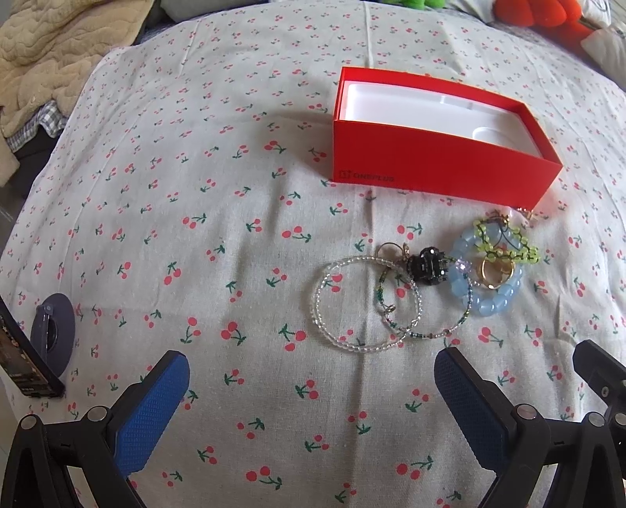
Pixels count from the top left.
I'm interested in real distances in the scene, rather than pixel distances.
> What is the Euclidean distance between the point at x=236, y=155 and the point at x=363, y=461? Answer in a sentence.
The distance of the point at x=236, y=155 from the point at x=363, y=461 is about 23.8 cm.
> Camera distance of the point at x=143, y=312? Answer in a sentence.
From where the picture was taken, the point at x=143, y=312 is about 17.1 cm away.
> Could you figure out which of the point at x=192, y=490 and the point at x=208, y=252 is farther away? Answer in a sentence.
Of the two, the point at x=192, y=490 and the point at x=208, y=252, the farther is the point at x=208, y=252.
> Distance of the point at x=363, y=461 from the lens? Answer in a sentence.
The camera is separated from the point at x=363, y=461 by 11.9 cm.
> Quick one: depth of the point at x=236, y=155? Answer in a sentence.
The range from the camera to the point at x=236, y=155 is 22.7 cm.
